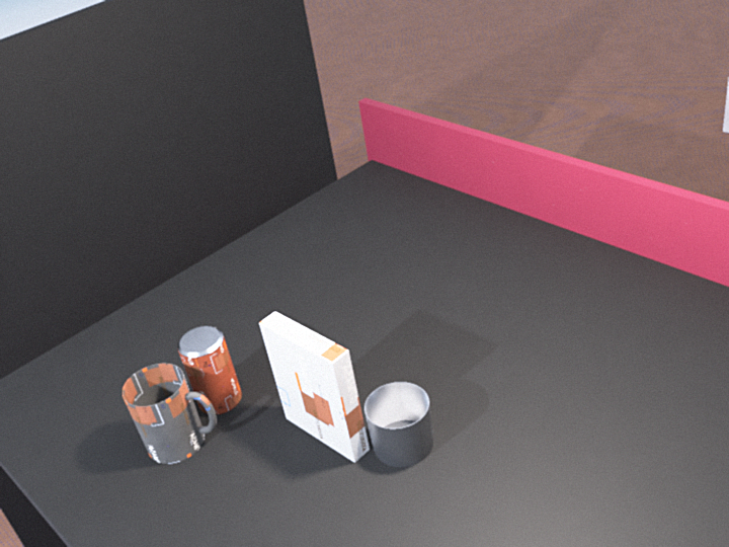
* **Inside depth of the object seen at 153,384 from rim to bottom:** 11.0 centimetres
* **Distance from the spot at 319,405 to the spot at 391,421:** 11.6 centimetres
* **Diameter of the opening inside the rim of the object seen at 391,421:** 8.3 centimetres
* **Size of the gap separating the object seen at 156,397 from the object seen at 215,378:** 1.7 centimetres
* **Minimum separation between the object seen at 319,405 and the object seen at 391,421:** 0.4 centimetres
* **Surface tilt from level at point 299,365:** 90 deg
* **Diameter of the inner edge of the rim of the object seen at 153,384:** 8.3 centimetres
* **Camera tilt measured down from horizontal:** 35 deg
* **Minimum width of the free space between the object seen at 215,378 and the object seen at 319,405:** 8.4 centimetres
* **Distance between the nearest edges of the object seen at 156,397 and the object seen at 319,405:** 9.2 centimetres
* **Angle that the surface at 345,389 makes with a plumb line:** 0 deg
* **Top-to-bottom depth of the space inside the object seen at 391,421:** 7.0 centimetres
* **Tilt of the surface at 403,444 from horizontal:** 89 deg
